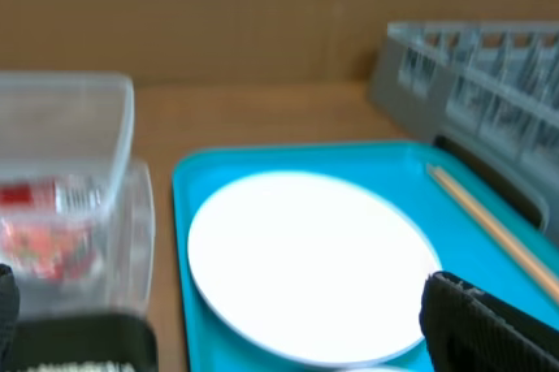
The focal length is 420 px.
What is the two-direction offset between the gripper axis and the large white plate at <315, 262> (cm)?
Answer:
right: 7.2 cm, down: 15.8 cm
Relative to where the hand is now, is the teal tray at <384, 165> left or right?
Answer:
right
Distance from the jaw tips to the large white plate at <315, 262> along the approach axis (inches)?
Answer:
7.2 in
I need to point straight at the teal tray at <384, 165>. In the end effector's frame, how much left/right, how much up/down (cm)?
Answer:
right: 17.5 cm, down: 15.6 cm
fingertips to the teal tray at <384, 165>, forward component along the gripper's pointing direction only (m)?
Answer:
0.330 m
